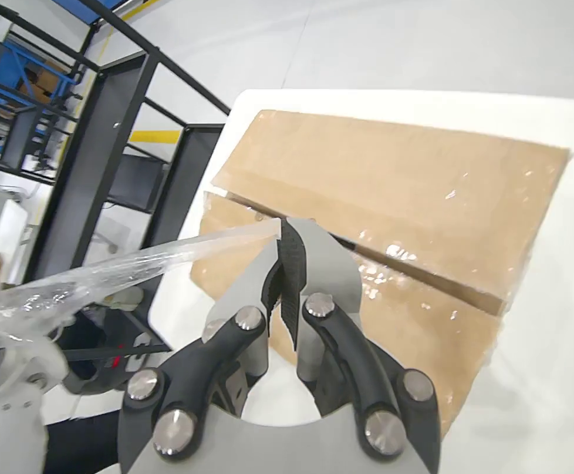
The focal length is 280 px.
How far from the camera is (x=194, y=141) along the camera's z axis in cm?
113.8

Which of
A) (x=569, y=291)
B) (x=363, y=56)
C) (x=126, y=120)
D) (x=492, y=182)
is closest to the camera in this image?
(x=492, y=182)

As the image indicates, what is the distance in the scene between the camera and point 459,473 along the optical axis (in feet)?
0.954

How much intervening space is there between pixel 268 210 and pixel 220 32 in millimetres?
2247

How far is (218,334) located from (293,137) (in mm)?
265

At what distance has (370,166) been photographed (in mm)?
244

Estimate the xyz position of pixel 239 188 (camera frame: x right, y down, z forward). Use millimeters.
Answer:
(-55, -49, 313)

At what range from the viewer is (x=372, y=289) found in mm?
217

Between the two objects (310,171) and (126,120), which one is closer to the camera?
(310,171)

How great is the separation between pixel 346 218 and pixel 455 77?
1.087 m

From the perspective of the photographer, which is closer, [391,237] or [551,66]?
[391,237]

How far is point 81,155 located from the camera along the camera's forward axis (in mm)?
795

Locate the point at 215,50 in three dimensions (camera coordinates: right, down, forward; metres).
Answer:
(-0.516, -1.303, 1.926)

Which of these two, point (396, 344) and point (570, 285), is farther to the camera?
point (570, 285)

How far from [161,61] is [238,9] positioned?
5.496ft

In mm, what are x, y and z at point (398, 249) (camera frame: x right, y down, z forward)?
(79, 12, 203)

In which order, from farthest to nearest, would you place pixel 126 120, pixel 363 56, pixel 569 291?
pixel 363 56 > pixel 126 120 > pixel 569 291

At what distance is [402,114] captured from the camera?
1.370 feet

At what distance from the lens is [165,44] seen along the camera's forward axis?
2.387 metres

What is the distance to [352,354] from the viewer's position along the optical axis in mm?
70

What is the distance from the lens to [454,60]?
0.985m

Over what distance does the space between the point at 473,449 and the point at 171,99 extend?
2.482 m

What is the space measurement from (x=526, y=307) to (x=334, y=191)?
24.7cm
